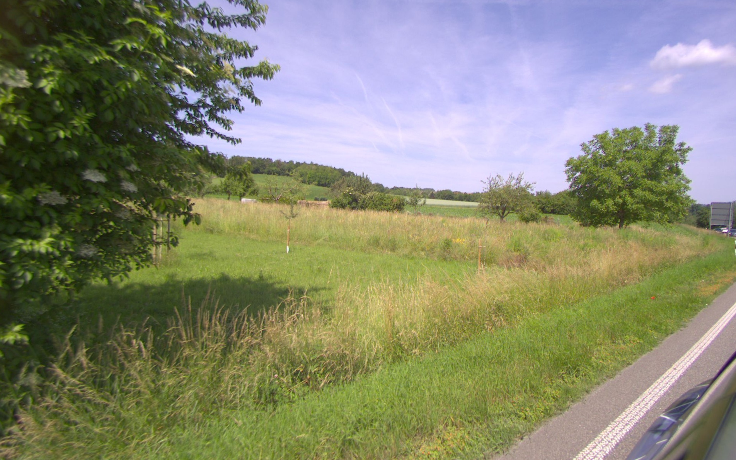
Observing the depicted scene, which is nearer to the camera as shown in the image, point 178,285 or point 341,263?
point 178,285

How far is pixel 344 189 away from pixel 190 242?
30864mm

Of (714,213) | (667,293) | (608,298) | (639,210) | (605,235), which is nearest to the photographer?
(608,298)

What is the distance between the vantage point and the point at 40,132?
257cm

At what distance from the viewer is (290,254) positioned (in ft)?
52.9

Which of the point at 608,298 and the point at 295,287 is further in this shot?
the point at 295,287

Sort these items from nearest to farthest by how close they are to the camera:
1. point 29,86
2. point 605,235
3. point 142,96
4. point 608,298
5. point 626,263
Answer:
point 29,86
point 142,96
point 608,298
point 626,263
point 605,235

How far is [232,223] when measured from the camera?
73.9 ft

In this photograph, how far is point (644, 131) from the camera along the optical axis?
3343cm

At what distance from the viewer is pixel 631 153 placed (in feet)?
108

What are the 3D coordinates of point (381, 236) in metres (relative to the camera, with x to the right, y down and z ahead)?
(0.63, 0.31, 18.65)

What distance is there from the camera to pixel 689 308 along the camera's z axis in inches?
276

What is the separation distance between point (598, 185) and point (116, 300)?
35038mm

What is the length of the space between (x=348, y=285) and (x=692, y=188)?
3670 cm

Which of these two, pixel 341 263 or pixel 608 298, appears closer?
pixel 608 298

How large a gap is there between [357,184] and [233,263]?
147ft

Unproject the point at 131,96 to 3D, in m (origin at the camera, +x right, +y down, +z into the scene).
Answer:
(-1.92, -1.04, 3.08)

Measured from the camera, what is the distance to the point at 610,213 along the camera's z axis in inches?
1290

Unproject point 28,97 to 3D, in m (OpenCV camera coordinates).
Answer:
(-2.22, -0.83, 2.47)

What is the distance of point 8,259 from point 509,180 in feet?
136

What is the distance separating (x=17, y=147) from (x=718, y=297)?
11.9 m

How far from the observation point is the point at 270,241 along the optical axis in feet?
66.0

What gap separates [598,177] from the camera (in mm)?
33066
